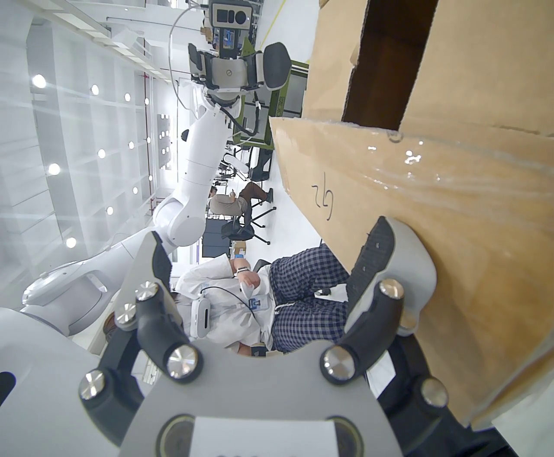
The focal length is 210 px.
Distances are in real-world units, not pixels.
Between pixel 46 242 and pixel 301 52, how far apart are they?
550.4cm

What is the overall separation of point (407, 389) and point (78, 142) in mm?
5869

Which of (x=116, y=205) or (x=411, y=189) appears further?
(x=116, y=205)

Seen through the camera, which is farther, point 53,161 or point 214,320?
point 53,161

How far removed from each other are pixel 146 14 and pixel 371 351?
21.022 feet

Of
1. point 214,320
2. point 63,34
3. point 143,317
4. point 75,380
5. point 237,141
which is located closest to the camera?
point 143,317

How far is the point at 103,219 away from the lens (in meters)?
4.88

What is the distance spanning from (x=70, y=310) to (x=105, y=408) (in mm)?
468

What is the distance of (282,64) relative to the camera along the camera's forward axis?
291 mm

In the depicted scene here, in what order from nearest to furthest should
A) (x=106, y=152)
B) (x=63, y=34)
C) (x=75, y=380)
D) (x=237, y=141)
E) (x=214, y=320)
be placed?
(x=75, y=380) < (x=214, y=320) < (x=237, y=141) < (x=63, y=34) < (x=106, y=152)

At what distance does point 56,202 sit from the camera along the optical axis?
380.2 centimetres

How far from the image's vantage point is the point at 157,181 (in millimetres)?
6446

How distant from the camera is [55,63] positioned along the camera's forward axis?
323.9 cm

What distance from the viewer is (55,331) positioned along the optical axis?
11.10 inches

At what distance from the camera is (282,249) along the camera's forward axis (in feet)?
8.62

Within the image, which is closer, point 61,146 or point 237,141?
point 237,141

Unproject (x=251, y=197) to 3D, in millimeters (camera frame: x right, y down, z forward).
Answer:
(-298, -340, 3121)

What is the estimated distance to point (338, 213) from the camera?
152 millimetres

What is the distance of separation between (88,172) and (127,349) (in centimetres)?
592.6

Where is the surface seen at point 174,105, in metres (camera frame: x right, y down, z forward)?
(-2.786, -3.307, 5.831)

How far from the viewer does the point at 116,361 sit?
65mm

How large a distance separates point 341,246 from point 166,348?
0.13m

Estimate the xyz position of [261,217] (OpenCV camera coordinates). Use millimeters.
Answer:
(-168, -46, 3519)
